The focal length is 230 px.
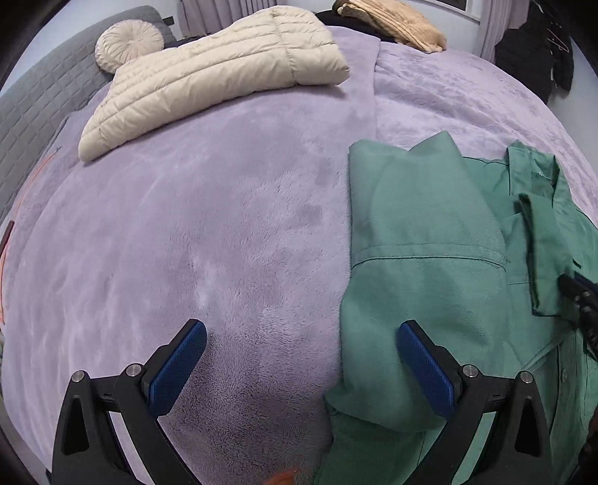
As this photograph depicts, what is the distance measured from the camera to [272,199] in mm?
169

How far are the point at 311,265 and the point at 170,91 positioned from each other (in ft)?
0.89

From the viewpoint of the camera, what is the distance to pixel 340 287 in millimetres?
141

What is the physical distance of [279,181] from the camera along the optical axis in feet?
0.58

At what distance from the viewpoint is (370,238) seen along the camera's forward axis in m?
0.14

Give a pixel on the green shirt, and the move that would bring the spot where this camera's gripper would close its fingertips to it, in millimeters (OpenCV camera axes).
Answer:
(422, 238), offset (76, -44, -3)

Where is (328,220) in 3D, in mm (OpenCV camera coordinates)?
(21, -24, 163)

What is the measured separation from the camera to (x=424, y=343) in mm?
87

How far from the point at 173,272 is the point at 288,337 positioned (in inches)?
3.64

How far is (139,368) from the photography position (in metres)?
0.07

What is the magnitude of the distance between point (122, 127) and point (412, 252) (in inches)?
14.58

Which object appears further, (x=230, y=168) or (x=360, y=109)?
(x=360, y=109)

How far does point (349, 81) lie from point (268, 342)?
1.120 feet

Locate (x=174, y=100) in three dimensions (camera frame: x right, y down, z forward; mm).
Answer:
(-153, -189, 205)

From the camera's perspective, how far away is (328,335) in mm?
126

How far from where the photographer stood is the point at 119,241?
0.17m

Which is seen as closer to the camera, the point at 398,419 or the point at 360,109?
the point at 398,419

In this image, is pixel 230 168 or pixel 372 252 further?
pixel 230 168
